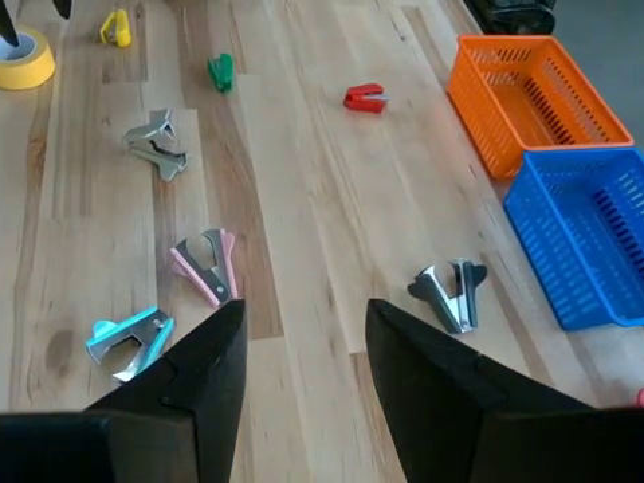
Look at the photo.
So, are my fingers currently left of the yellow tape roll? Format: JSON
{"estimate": false}
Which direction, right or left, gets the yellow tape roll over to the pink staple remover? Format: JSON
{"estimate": "right"}
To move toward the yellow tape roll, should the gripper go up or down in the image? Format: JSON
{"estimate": "up"}
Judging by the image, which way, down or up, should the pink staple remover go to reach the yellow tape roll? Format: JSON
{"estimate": "up"}
